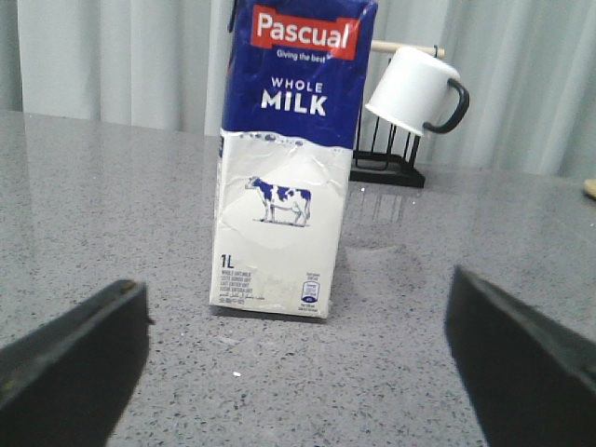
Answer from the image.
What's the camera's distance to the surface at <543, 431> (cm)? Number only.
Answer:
7.1
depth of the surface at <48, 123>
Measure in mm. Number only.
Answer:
685
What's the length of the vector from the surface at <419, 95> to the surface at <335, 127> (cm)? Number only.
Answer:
31.2
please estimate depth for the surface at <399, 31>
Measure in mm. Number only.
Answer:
717
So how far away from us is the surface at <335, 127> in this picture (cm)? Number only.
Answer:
25.2
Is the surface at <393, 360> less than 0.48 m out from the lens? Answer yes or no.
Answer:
Yes.
